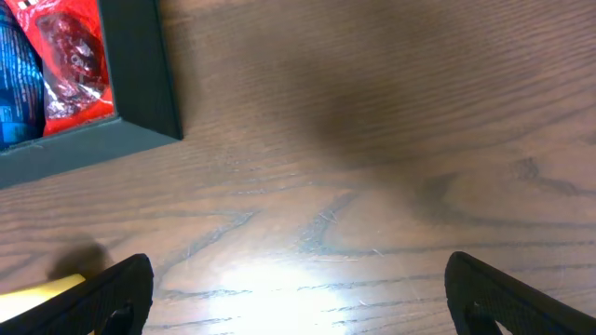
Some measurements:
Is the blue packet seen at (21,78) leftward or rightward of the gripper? Left
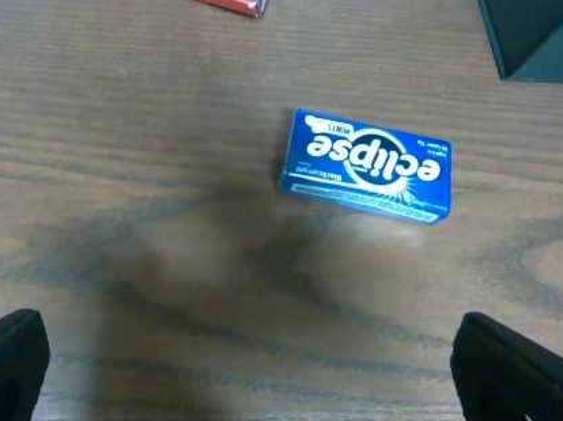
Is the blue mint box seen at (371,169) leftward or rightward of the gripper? Right
